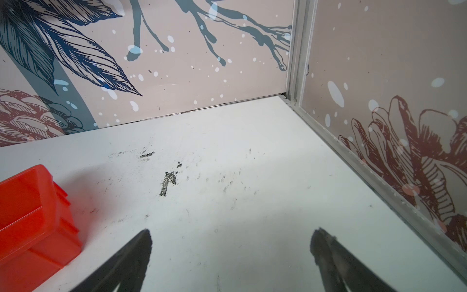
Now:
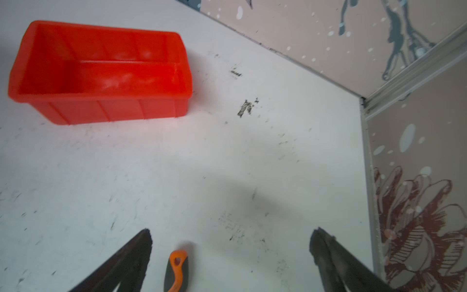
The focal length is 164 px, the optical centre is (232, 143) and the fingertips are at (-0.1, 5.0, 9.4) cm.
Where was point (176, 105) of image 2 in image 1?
[45, 254]
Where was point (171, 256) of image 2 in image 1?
out of view
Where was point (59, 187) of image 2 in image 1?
out of view
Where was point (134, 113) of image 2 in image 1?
out of view
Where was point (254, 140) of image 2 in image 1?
[191, 209]
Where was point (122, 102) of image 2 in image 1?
out of view
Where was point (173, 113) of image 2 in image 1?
[54, 266]
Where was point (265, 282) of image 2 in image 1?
out of view
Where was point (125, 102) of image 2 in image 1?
out of view
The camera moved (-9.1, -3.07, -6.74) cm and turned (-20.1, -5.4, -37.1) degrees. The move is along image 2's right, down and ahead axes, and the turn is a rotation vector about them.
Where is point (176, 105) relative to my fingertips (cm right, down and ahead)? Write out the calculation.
In image 1: (45, 254)
Lens distortion: small
Without the rotation = (45, 254) rotated by (20.1, 5.4, 37.1) degrees = (75, 75)
Parallax in x = 75 - 176 = -101 px
Pixels from centre = 75 - 232 = -157 px
Depth = (focal length · move right - pixels from centre · move ahead) / parallax = (164 · (-9.1) - (-157) · (-6.74)) / (-101) = (-1492.4 - 1058.18) / (-101) = -2550.58 / (-101) = 25.3 cm
Right of the camera ≈ -8.6 cm
Down from the camera ≈ -5.4 cm
From the fingertips = (right, down, depth) - fingertips = (-8.6, -5.4, 25.3) - (-0.1, 5.0, 9.4) = (-8.5, -10.4, 15.9) cm
Between the fingers? no
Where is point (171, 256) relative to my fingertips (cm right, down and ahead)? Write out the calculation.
In image 1: out of view, so can't triangulate
Estimated depth ≈ 18.4 cm
Right of the camera ≈ -6.9 cm
Down from the camera ≈ 11.9 cm
From the fingertips = (right, down, depth) - fingertips = (-6.9, 11.9, 18.4) - (-0.1, 5.0, 9.4) = (-6.8, 6.9, 9.0) cm
Between the fingers? no
